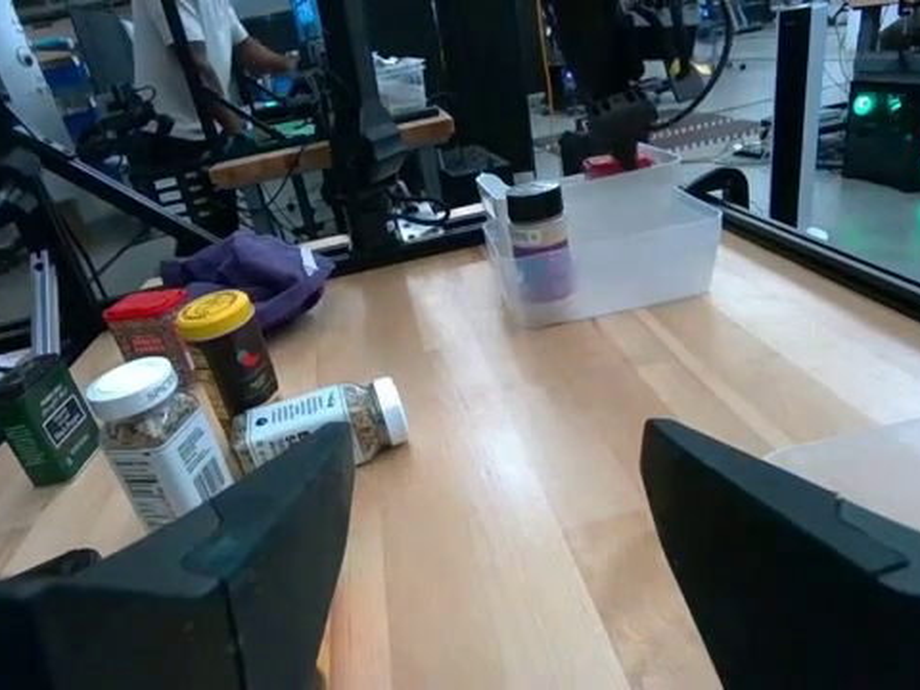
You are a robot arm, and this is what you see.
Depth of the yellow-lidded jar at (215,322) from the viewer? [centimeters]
Maybe 39.7 centimeters.

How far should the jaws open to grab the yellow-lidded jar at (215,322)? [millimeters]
It's about 46 millimeters across.

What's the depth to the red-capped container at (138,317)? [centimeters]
I'd say 53.7 centimeters.

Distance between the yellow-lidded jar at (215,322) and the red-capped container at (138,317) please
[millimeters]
It comes to 184 millimeters.

